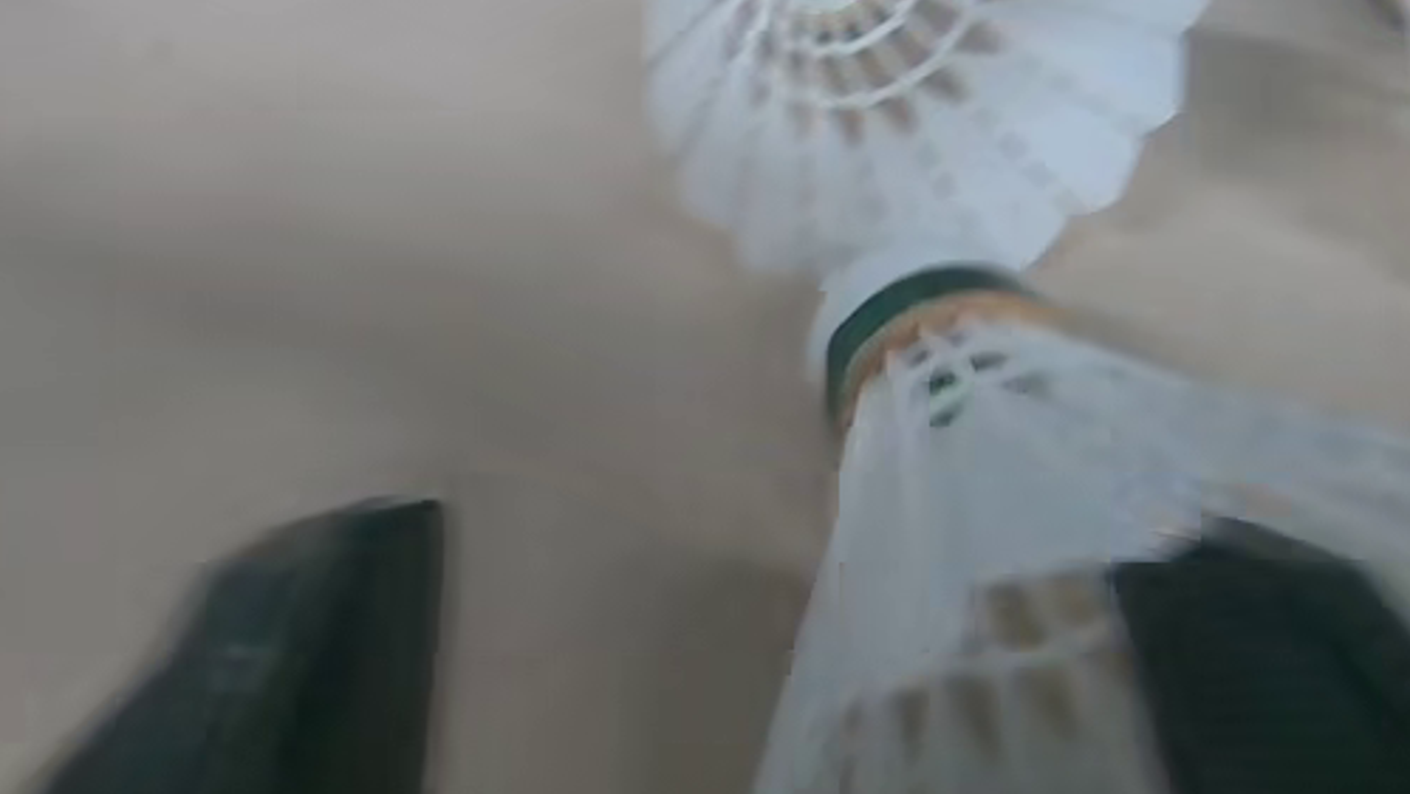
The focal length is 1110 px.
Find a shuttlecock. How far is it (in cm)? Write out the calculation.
Location: (925, 1)
Edge pixels: (648, 9), (1199, 9)
Span in the image = 1199 - 648 = 551 px
True span ~ 7.9 cm
Distance from the camera = focal length * true span / span in the image = 1110 * 7.9 / 551 = 15.9 cm
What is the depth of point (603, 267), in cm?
16.6
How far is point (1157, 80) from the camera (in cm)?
15.5
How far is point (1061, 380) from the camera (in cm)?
11.5
